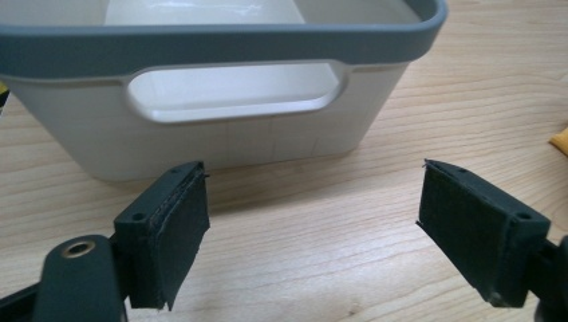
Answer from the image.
| the bin seen at (221, 126) range from camera | 13.3 cm |
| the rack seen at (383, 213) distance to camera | not in this picture |
| closest between pixel (539, 73) and pixel (204, 134) | pixel (204, 134) |
| measured depth of pixel (50, 152) | 16.2 cm |
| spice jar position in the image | no spice jar in view |
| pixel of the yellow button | no yellow button in this image |
